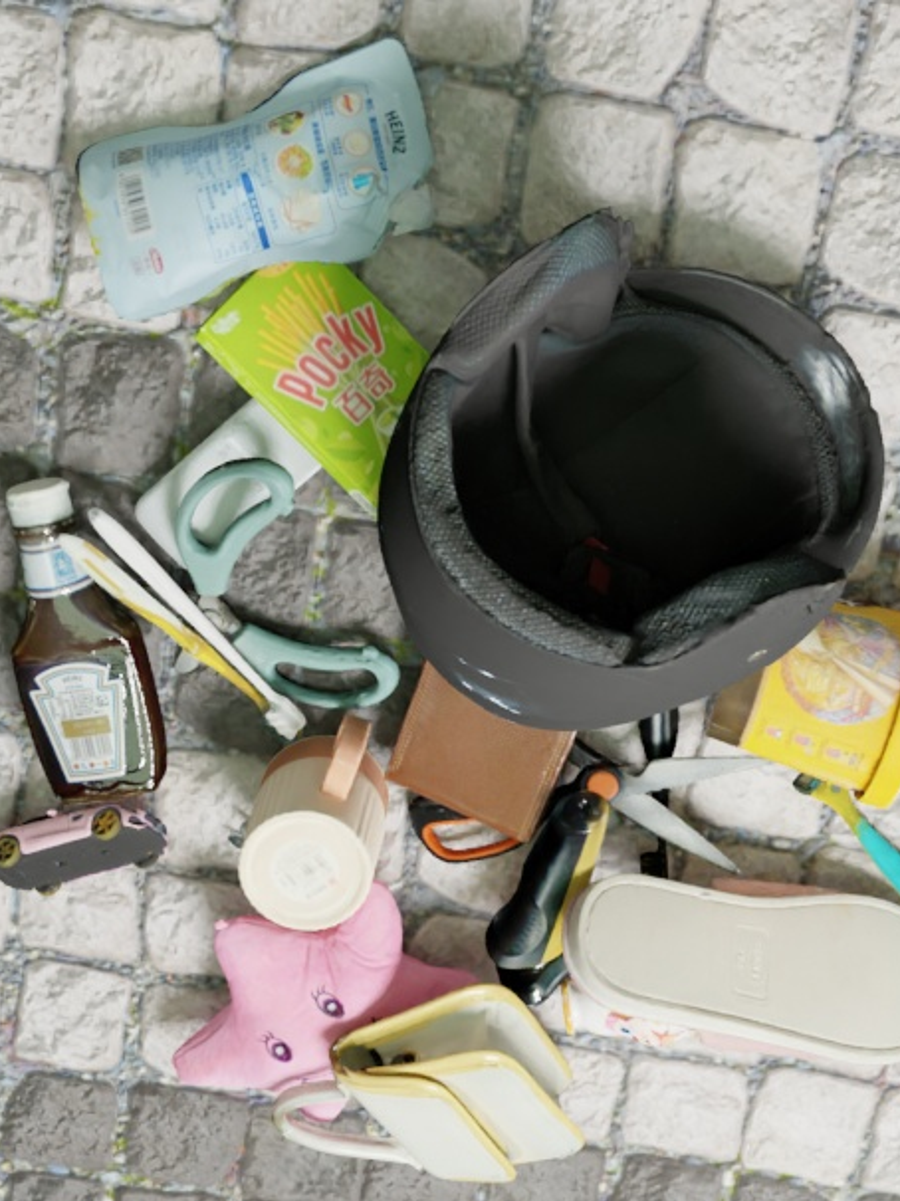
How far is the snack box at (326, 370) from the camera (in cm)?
101.5
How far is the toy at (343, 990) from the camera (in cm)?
115.4
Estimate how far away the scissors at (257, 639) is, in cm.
106.2
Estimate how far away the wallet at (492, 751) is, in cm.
107.8
